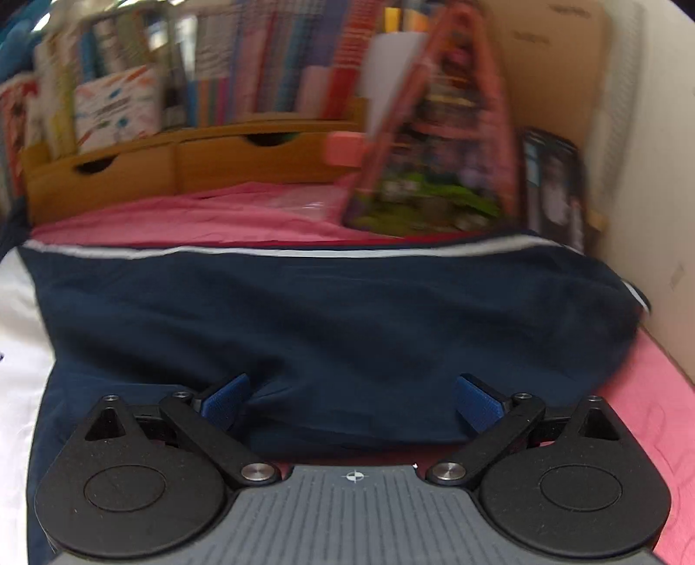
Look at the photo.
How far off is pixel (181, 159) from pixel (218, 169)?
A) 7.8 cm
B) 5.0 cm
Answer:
B)
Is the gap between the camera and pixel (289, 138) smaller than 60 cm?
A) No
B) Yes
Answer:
B)
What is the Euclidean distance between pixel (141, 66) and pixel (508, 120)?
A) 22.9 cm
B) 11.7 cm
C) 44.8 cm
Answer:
C)
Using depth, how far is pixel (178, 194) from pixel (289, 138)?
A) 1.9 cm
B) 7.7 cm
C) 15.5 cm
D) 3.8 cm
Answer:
C)
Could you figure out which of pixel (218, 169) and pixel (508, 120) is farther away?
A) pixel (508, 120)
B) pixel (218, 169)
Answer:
B)
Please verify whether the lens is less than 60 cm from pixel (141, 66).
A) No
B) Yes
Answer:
B)
